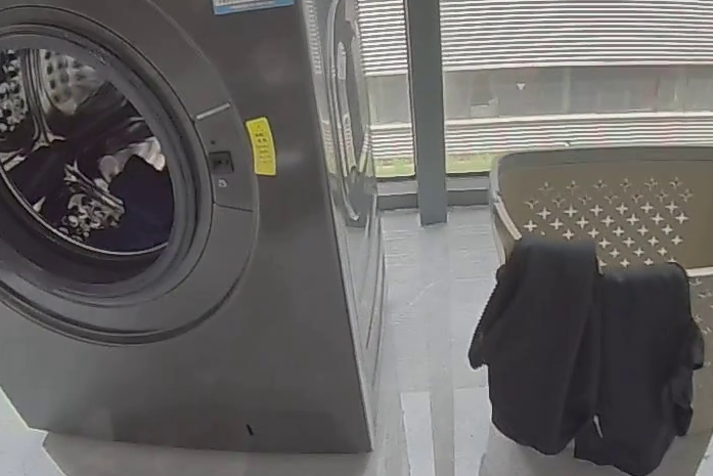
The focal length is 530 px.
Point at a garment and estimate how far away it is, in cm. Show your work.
Location: (534, 338)
Edge pixels: (471, 344), (597, 346)
Apparent span = √((597 - 471)² + (346 - 344)²) = 126 px
Real span ≈ 13.4 cm
Depth = focal length · real span / apparent span = 530 · 13.4 / 126 = 56.4 cm
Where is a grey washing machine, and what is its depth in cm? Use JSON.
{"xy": [84, 0], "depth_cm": 40.6}
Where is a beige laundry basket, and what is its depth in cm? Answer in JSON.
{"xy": [698, 207], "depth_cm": 71.9}
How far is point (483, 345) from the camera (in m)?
0.560
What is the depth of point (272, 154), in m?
0.468
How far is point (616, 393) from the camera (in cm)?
53.8
